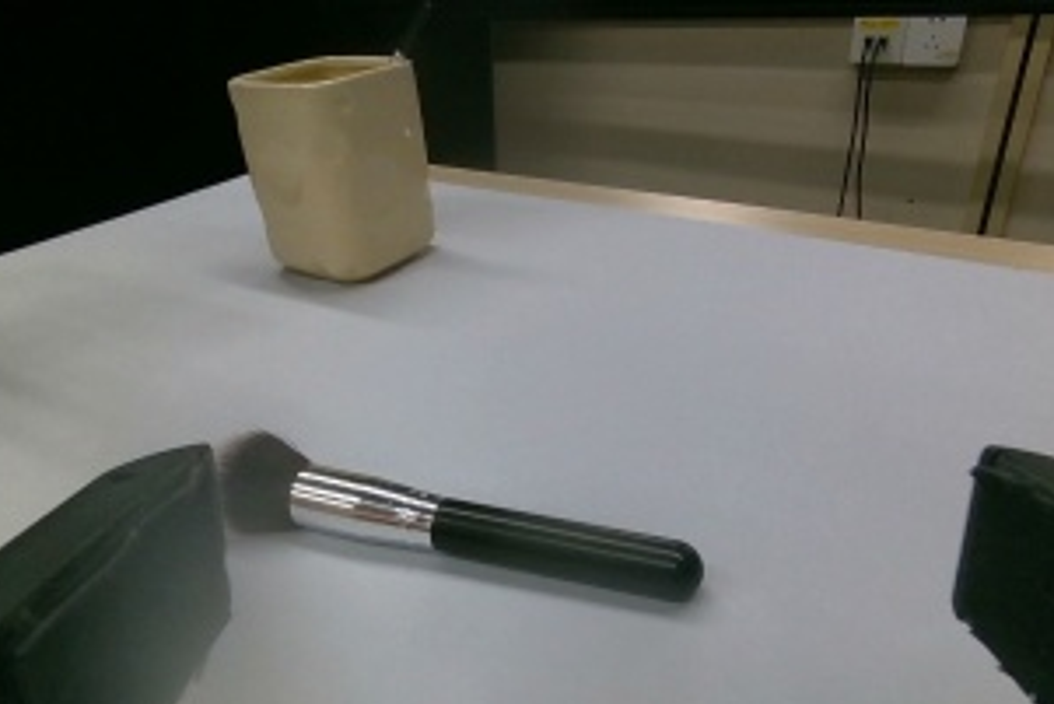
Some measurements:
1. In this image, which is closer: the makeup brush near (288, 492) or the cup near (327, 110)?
the makeup brush
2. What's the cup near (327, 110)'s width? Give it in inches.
3.9 inches
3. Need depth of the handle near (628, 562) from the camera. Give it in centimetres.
21.4 centimetres
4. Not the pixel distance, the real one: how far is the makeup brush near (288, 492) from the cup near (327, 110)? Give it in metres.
0.223 metres
